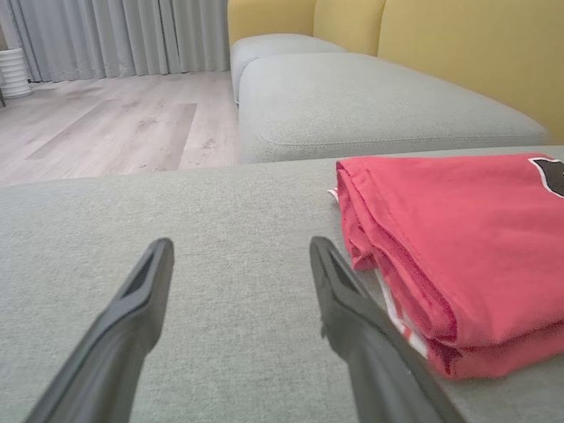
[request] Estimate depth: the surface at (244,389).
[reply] Roughly 16.2 cm.
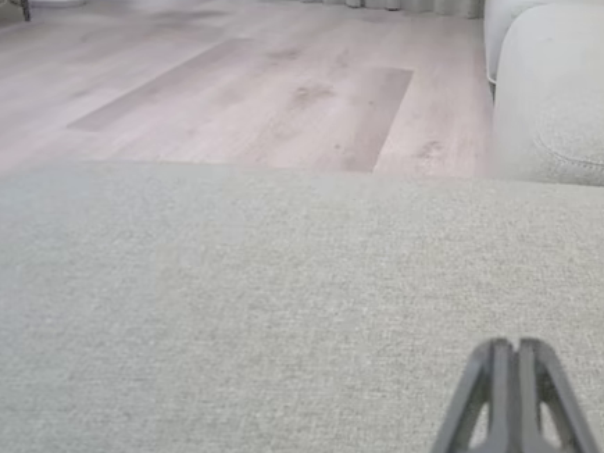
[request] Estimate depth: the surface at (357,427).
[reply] Roughly 23.1 cm.
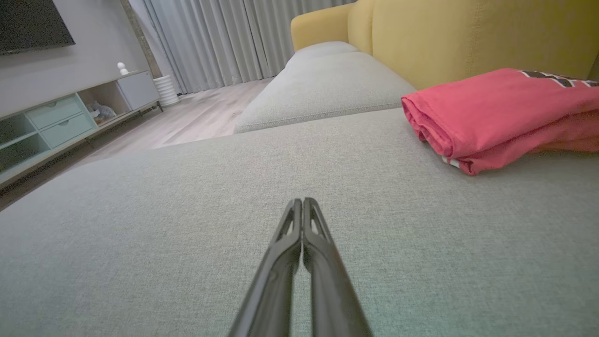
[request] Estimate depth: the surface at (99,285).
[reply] Roughly 20.1 cm.
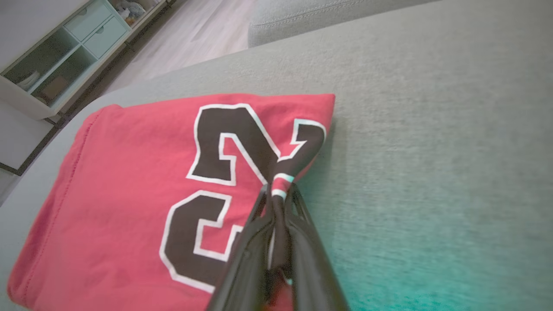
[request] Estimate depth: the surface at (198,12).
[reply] Roughly 186.4 cm.
